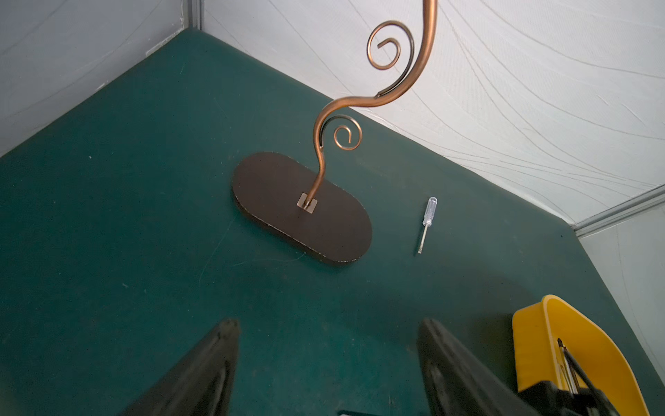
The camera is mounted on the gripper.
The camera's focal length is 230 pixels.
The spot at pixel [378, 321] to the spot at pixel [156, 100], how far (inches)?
17 in
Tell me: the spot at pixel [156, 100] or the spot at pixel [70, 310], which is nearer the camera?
the spot at pixel [70, 310]
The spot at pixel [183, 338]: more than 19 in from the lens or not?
no
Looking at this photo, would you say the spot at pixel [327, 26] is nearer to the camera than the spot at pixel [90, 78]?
no
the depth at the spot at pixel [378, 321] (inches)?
12 in
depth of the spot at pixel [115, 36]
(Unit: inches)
14 in
